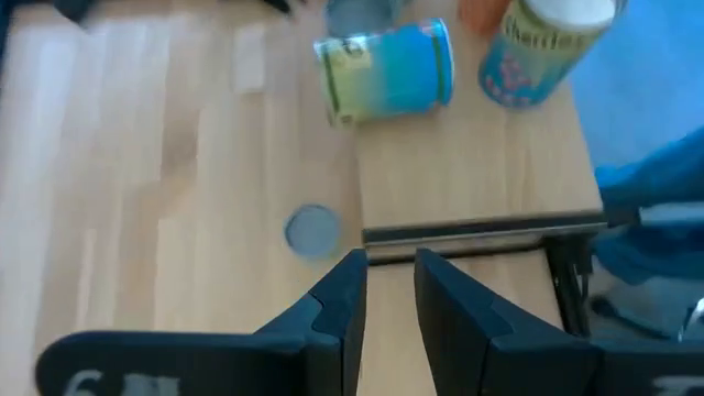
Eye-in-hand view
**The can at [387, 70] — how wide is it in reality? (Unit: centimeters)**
6.2 centimeters

